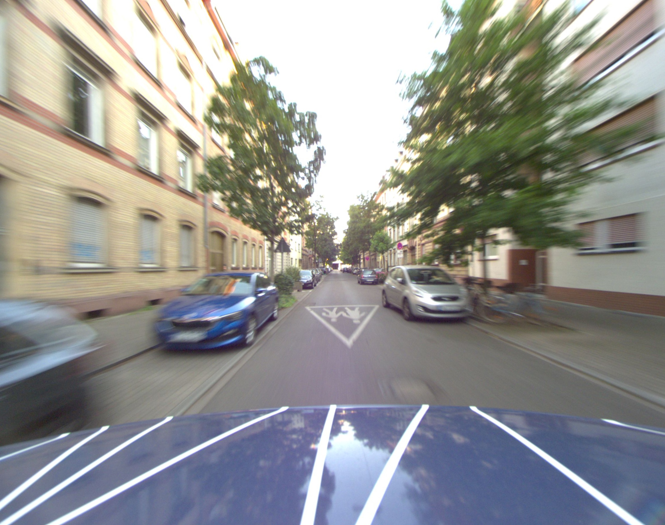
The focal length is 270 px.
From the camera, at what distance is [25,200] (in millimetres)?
5842

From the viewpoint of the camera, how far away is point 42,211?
6.15 metres

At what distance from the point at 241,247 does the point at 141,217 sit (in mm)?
9473

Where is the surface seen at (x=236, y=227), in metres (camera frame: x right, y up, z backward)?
(-6.34, 2.27, -18.12)

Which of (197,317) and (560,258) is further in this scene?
(560,258)

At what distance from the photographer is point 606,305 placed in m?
8.39

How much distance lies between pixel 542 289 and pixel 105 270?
56.5ft

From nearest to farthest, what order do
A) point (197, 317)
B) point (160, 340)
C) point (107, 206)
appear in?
point (160, 340) < point (197, 317) < point (107, 206)

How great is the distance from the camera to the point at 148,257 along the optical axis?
9.85 metres

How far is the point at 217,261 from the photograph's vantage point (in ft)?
50.8

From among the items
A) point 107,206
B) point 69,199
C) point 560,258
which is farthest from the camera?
point 560,258

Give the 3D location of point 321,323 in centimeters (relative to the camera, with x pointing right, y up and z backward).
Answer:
(-34, -182, -803)

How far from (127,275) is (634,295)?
49.1 ft

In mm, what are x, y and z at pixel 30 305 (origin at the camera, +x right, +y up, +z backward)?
(-6508, -936, -5864)

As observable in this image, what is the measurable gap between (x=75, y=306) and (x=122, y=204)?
3.37m

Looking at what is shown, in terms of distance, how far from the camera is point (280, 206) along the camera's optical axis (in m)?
12.2

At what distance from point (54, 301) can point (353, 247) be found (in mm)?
47741

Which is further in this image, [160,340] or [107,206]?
[107,206]

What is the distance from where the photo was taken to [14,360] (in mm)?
1665

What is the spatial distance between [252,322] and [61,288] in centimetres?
494

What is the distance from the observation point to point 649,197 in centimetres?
725

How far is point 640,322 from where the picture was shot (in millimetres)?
7012

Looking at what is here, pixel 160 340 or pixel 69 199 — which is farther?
pixel 69 199
